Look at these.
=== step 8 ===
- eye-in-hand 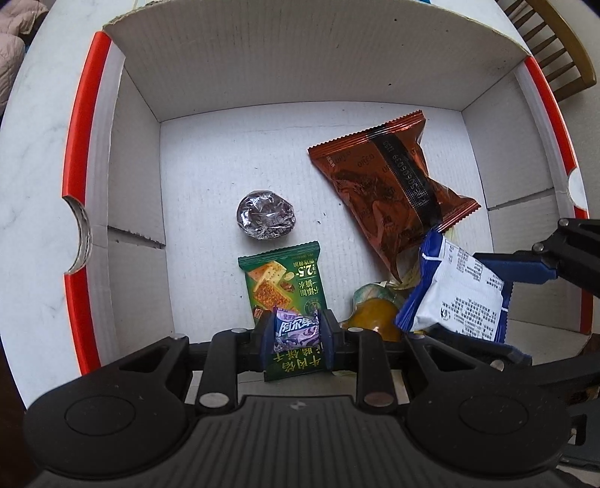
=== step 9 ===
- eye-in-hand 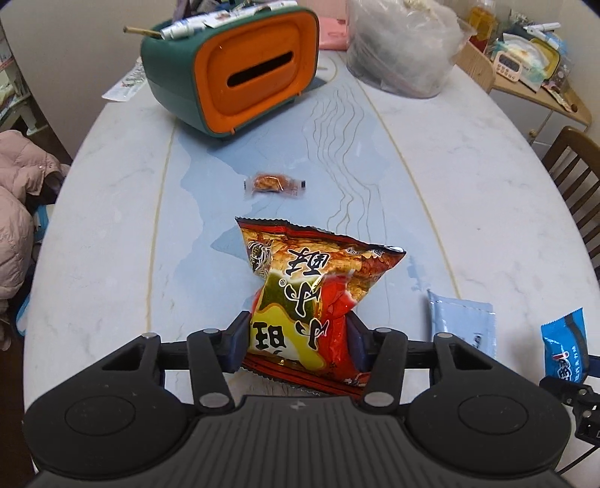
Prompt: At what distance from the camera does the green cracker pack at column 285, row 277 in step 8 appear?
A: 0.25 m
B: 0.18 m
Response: B

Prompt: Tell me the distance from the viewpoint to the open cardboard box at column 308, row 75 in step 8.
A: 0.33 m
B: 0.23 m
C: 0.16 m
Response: C

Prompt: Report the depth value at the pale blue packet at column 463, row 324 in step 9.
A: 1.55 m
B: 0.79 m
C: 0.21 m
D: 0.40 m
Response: C

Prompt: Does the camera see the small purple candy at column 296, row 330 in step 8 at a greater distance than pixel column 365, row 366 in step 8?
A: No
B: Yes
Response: B

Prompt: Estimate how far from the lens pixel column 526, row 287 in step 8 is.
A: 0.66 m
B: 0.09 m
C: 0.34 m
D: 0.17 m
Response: D

